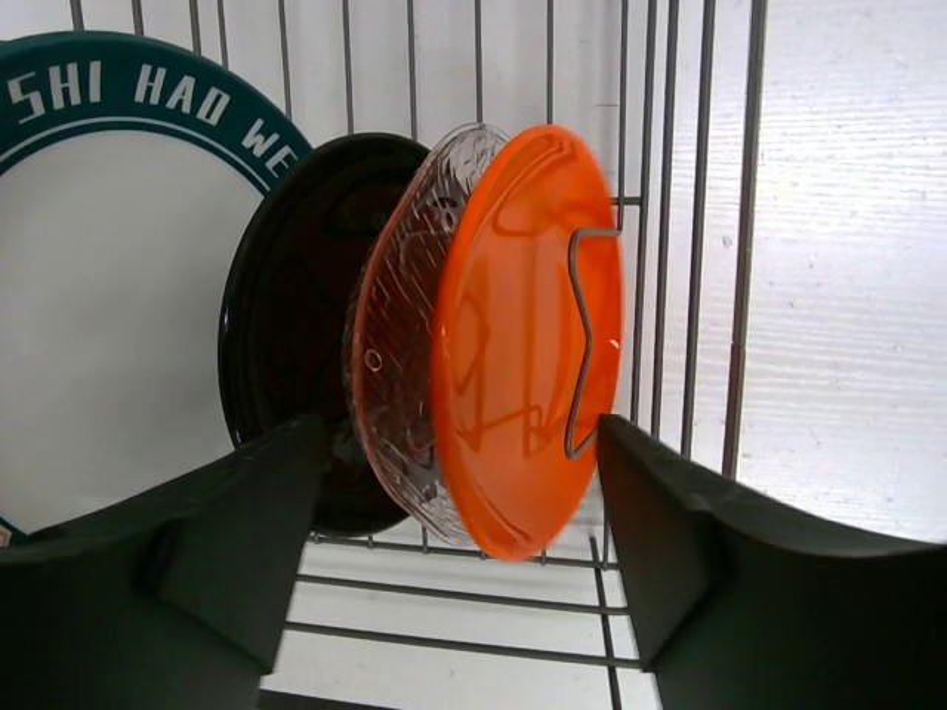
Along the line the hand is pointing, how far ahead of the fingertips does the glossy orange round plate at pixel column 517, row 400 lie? 2.3 centimeters
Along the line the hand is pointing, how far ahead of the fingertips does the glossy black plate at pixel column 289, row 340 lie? 4.2 centimeters
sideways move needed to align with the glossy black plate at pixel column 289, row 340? left: 5.5 centimeters
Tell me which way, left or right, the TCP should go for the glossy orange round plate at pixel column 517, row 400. right
